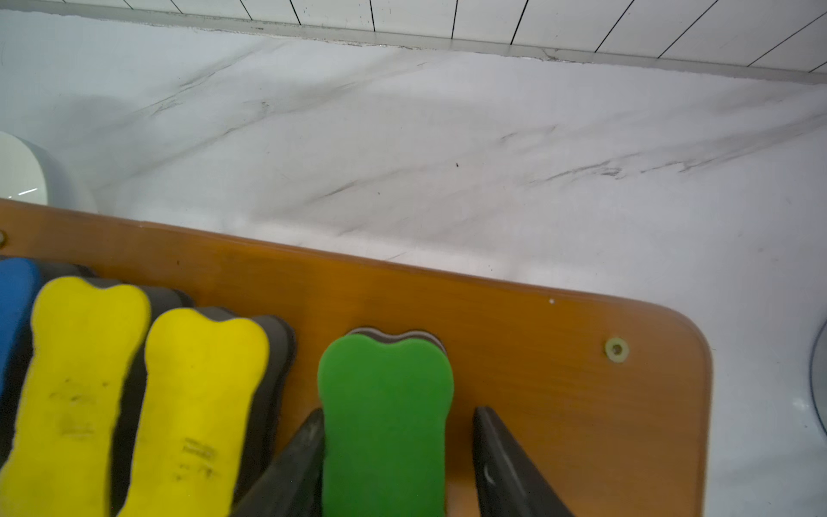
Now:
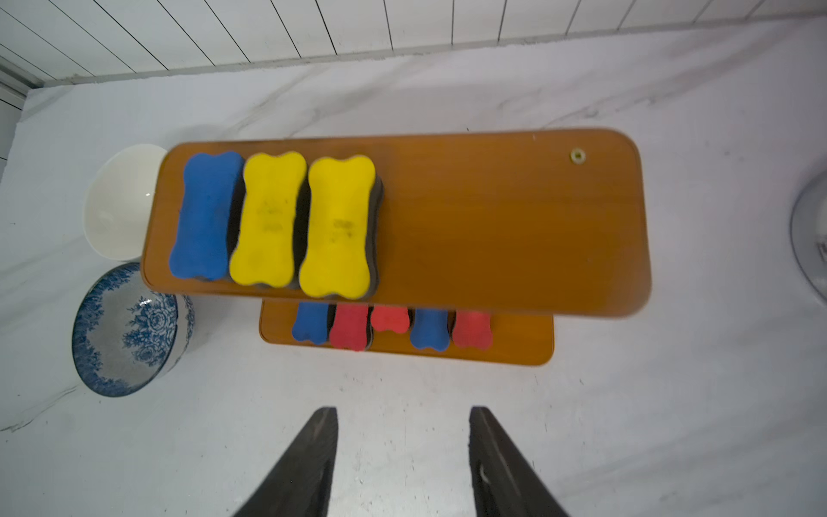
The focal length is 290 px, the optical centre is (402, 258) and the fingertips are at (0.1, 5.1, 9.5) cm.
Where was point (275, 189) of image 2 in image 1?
[87, 357]
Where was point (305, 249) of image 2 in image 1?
[126, 488]
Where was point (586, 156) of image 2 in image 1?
[628, 351]
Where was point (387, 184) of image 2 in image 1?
[302, 337]
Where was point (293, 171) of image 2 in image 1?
[122, 325]
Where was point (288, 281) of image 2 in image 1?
out of view
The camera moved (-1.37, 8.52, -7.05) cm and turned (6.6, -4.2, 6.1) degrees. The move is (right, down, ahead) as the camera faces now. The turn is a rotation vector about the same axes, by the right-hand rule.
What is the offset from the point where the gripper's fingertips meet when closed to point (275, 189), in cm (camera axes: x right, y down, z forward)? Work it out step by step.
In image 1: (87, 357)
Lens distortion: small
Without the rotation = (87, 357) rotated by (-6.6, 4.2, -6.1) degrees = (129, 419)
Parallax in y = 419 − 189 = 230 px
Pixels from centre = 419 − 258 = 161 px
Depth = (focal length × move down − pixels from centre × move ahead) / parallax = (290 × 8.52 − 161 × (-7.05)) / 230 = (2470.8 − (-1135.05)) / 230 = 3605.85 / 230 = 15.7 cm
Right of the camera ≈ -6.9 cm
Down from the camera ≈ -3.5 cm
Offset = (right, down, depth) − fingertips = (-6.9, -3.5, 15.7) − (0.1, 5.1, 9.5) = (-7.0, -8.6, 6.2) cm
Between the fingers? no
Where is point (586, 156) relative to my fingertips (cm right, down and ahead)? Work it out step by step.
In image 1: (628, 351)
Lens distortion: small
Without the rotation = (628, 351) rotated by (-6.6, 4.2, -6.1) degrees = (687, 368)
Parallax in y = 368 − 156 = 212 px
Pixels from centre = 368 − 258 = 110 px
Depth = (focal length × move down − pixels from centre × move ahead) / parallax = (290 × 8.52 − 110 × (-7.05)) / 212 = (2470.8 − (-775.5)) / 212 = 3246.3 / 212 = 15.3 cm
Right of the camera ≈ 9.7 cm
Down from the camera ≈ -5.1 cm
Offset = (right, down, depth) − fingertips = (9.7, -5.1, 15.3) − (0.1, 5.1, 9.5) = (9.6, -10.2, 5.8) cm
Between the fingers? no
